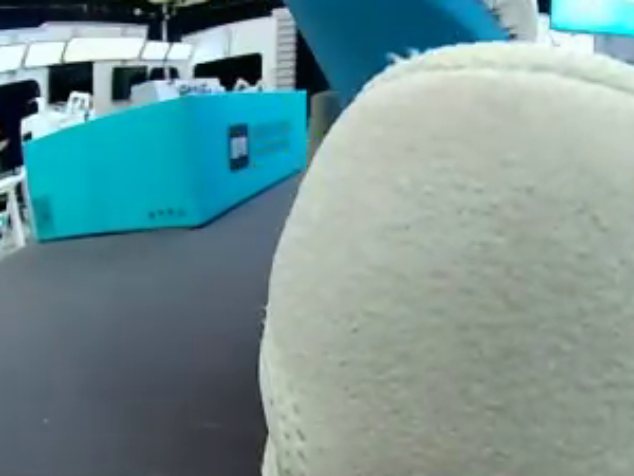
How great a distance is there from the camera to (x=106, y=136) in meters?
0.471

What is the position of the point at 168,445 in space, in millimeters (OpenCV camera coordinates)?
(-65, 77, 162)

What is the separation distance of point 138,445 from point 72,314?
18.1 centimetres

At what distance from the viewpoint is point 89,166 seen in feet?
1.613

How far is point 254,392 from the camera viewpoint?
0.629ft

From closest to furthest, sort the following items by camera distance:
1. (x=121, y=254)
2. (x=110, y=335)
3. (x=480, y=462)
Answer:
(x=480, y=462), (x=110, y=335), (x=121, y=254)

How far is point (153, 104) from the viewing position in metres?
0.445

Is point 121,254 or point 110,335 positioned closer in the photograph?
point 110,335

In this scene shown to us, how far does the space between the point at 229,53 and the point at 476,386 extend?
620.4 cm

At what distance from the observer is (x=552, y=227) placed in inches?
1.51

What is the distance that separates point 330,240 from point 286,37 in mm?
5819

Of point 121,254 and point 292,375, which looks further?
point 121,254

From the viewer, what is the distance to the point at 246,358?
0.220m

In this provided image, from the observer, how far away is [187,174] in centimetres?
45.9

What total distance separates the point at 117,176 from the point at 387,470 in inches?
20.30

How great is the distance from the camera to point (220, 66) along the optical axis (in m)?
5.437

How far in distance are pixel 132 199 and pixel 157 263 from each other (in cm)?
14.6

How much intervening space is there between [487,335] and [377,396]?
0.51 inches

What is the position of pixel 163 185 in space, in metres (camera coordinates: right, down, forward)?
(-0.169, -0.063, 0.471)

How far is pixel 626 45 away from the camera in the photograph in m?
3.525

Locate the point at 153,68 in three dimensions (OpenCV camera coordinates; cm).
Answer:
(-243.2, -244.0, 575.6)

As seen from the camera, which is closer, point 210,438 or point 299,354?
point 299,354

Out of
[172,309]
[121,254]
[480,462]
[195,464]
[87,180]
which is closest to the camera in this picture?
[480,462]
